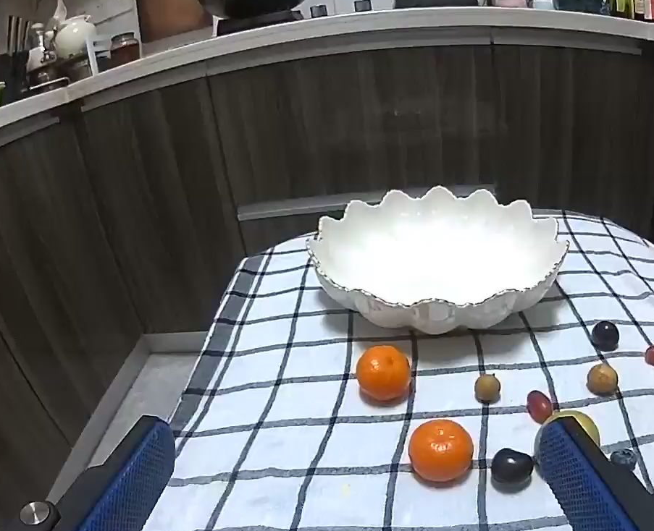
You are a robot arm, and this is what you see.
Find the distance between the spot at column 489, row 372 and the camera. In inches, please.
Approximately 14.3 inches.
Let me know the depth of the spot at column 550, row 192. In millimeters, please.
Approximately 902 millimeters.
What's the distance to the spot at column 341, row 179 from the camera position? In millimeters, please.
Approximately 950 millimeters.
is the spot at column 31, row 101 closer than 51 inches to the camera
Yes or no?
Yes.
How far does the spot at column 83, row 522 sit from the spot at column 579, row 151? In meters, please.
Approximately 1.031 meters.
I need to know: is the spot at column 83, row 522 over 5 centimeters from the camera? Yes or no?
Yes.
